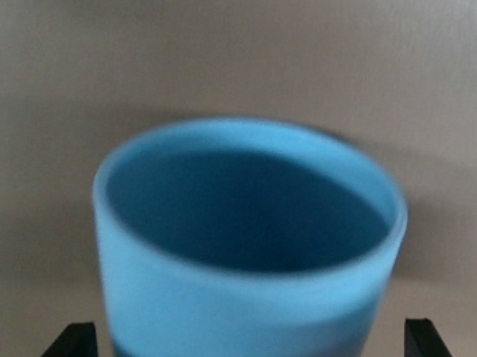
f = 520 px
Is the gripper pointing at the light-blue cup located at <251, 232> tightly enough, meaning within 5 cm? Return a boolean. True
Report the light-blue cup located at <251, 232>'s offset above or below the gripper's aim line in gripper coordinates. Up: 2.7 cm
